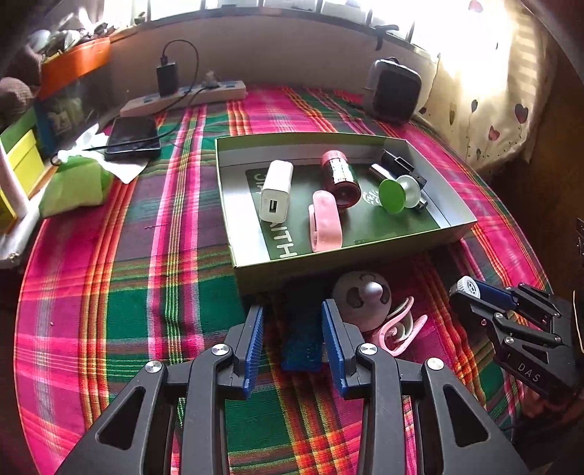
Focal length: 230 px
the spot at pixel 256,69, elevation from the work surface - 4 cm.
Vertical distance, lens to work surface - 14 cm.
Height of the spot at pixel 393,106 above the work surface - 4 cm.
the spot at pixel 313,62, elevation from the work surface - 7 cm.
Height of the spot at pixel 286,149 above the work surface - 2 cm.
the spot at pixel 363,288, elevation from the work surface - 2 cm.
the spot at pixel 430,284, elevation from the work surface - 0 cm.
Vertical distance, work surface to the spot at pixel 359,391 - 6 cm.
